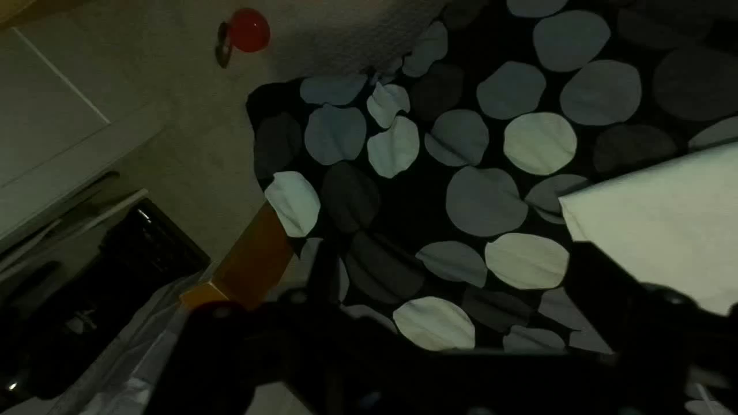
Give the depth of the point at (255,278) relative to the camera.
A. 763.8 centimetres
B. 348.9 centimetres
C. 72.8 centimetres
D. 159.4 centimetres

C. 72.8 centimetres

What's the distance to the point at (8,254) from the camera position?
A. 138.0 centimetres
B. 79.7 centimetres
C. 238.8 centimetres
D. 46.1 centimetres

A. 138.0 centimetres

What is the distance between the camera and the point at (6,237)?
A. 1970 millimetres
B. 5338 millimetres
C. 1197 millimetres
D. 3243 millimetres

C. 1197 millimetres

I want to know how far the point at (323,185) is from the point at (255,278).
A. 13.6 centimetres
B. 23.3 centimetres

B. 23.3 centimetres

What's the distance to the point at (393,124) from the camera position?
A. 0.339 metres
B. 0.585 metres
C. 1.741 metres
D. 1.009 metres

B. 0.585 metres

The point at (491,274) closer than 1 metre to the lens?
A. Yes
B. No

A. Yes

